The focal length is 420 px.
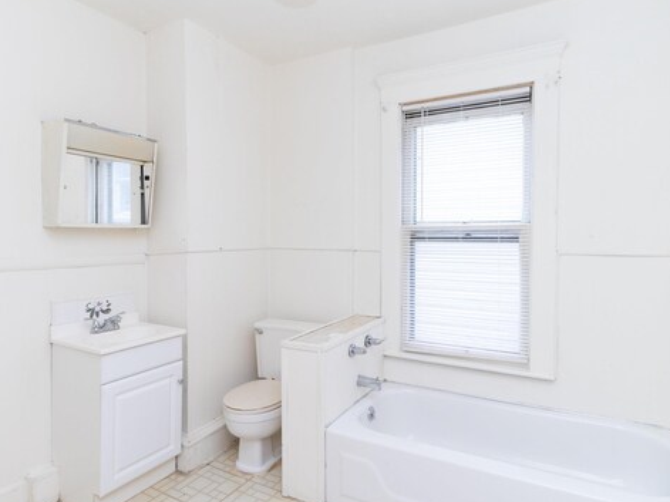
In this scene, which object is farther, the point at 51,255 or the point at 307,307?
the point at 307,307

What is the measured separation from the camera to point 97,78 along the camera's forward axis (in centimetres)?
225

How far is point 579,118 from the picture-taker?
2.07m

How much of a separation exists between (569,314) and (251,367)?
6.37 ft

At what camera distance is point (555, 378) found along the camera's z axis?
6.98ft

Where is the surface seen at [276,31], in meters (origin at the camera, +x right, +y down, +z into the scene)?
(-0.35, -1.30, 2.49)

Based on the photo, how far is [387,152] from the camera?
8.30 feet

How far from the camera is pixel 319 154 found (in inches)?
110

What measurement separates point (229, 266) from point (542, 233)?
5.95 feet

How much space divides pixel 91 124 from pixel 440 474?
230cm

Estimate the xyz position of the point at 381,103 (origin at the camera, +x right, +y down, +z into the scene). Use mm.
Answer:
(285, -898, 2539)

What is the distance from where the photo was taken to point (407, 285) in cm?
253

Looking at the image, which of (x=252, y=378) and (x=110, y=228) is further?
(x=252, y=378)

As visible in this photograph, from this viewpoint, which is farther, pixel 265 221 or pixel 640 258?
pixel 265 221

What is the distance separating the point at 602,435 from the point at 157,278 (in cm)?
249

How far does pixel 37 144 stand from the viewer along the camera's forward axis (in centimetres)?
200

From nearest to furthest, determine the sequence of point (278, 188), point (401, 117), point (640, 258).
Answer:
1. point (640, 258)
2. point (401, 117)
3. point (278, 188)

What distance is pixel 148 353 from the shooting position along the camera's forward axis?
2.07m

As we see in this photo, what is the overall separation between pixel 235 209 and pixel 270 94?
2.99ft

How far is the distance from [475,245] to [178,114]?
1827 millimetres

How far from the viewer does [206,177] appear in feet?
8.09

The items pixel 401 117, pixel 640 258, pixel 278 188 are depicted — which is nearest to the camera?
pixel 640 258

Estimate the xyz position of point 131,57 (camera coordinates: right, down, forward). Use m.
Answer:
(-1.17, -1.11, 2.42)
